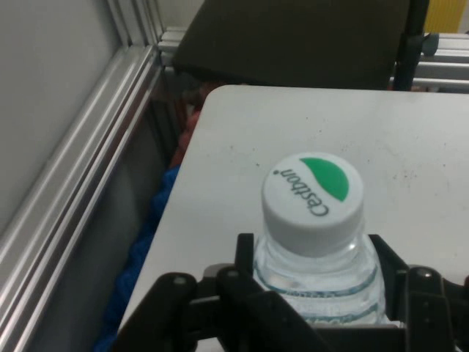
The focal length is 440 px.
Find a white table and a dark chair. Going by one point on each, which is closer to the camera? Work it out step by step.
White table: at (410, 138), depth ≈ 49.7 cm
Dark chair: at (293, 39), depth ≈ 66.1 cm
Depths: 49.7 < 66.1
Closer: white table
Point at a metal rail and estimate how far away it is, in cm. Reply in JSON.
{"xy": [80, 161], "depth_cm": 60.5}
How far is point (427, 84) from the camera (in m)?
0.703
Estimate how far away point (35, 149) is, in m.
0.585
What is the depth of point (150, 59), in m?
0.743
